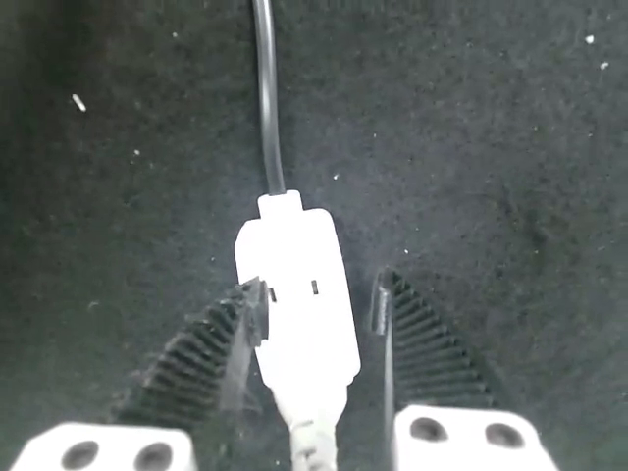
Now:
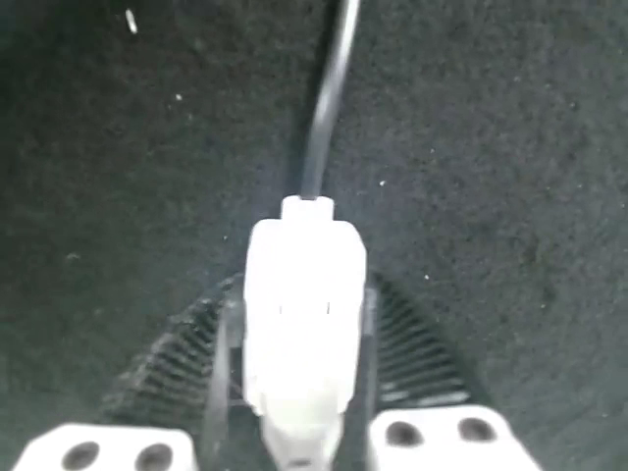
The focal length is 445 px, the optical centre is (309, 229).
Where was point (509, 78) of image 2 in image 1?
[427, 49]
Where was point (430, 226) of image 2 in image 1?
[395, 204]
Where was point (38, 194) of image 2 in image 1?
[51, 261]
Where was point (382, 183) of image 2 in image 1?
[335, 176]
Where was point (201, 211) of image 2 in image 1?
[185, 242]
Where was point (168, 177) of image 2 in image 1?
[148, 220]
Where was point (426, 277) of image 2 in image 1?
[405, 251]
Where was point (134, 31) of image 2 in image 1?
[84, 110]
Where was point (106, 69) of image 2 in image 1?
[72, 146]
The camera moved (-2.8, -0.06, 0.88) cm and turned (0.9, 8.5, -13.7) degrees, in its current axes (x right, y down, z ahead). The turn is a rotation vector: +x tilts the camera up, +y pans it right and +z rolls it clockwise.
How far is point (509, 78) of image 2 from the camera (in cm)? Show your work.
In image 1: (427, 49)
Lens distortion: small
Without the rotation = (427, 49) rotated by (-0.9, -8.5, 13.7) degrees = (395, 87)
Disparity in x = 395 − 509 = -114 px
Pixels from centre = 395 − 309 = 86 px
Depth = (focal length × move right − pixels from centre × move ahead) / disparity = (445 × (-2.8) − 86 × 0.88) / (-114) = (-1246 − 75.68) / (-114) = -1321.68 / (-114) = 11.6 cm
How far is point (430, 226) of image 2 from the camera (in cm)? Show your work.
In image 1: (395, 204)
Lens distortion: small
Without the rotation = (395, 204) rotated by (-0.9, -8.5, 13.7) degrees = (331, 224)
Disparity in x = 331 − 430 = -99 px
Pixels from centre = 331 − 309 = 22 px
Depth = (focal length × move right − pixels from centre × move ahead) / disparity = (445 × (-2.8) − 22 × 0.88) / (-99) = (-1246 − 19.36) / (-99) = -1265.36 / (-99) = 12.8 cm
